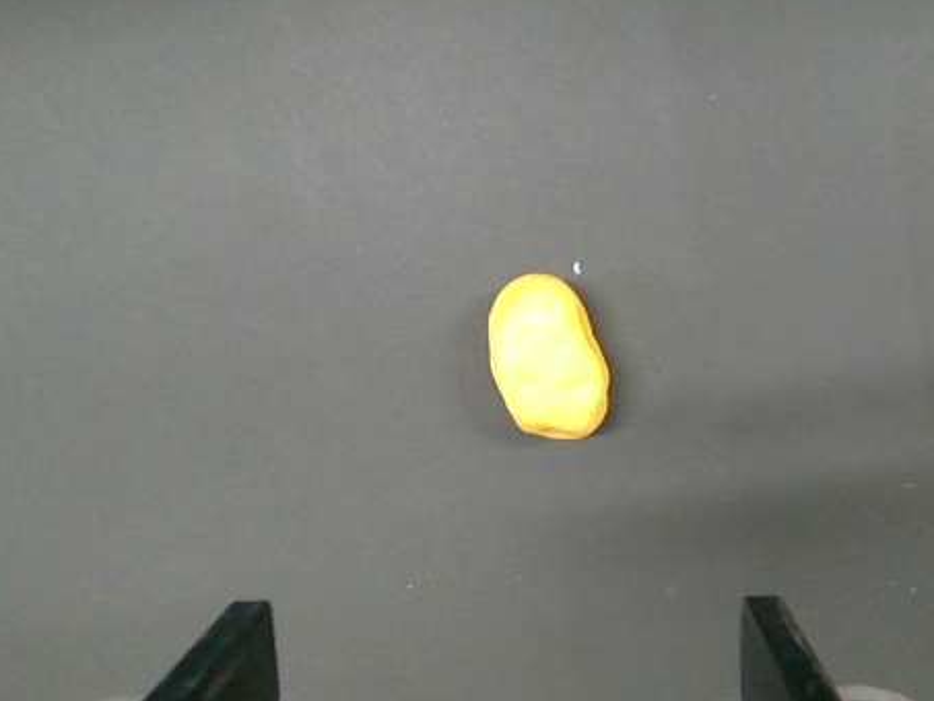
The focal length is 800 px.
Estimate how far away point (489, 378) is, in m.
0.471
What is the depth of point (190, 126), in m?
0.456
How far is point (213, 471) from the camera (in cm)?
48.0
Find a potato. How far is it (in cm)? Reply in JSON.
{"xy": [549, 359], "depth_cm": 41.6}
